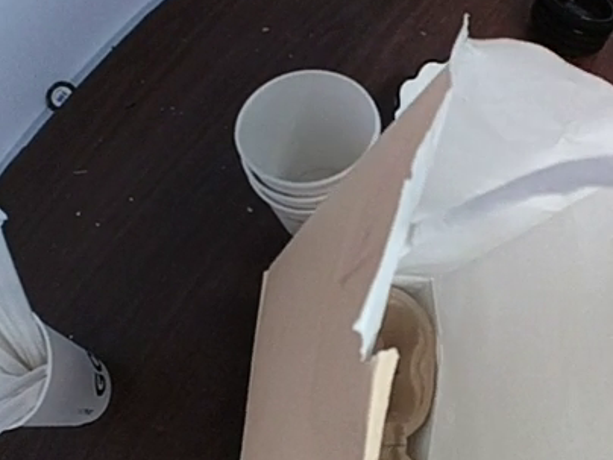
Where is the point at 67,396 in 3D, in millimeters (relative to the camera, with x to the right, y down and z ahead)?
(-173, 116, 326)

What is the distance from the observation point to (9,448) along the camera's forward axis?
0.387 meters

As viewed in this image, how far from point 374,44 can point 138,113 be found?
0.844 feet

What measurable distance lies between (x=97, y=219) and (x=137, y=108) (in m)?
0.130

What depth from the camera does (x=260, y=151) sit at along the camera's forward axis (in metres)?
0.329

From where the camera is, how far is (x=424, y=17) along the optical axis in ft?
1.710

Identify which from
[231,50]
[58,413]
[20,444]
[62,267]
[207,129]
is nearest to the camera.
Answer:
[58,413]

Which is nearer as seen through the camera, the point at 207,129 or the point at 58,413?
the point at 58,413

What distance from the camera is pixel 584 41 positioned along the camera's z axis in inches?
17.61

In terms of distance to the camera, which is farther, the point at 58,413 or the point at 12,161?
the point at 12,161

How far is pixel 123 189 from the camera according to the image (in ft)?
1.572

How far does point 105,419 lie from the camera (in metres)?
0.389

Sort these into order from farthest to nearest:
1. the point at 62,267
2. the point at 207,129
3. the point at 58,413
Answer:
the point at 207,129, the point at 62,267, the point at 58,413

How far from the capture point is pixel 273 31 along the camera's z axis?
539 millimetres

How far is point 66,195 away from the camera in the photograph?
0.488m

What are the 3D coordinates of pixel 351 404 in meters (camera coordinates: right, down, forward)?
(0.009, 0.035, 0.097)

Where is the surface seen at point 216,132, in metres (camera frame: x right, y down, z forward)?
(-0.089, -0.095, 0.489)

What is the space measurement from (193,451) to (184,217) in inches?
8.00

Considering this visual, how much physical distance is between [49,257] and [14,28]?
0.838 feet

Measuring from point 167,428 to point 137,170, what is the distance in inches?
9.69

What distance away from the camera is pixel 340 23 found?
1.742ft

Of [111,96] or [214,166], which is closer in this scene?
[214,166]

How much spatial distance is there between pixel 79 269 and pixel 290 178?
0.729 feet
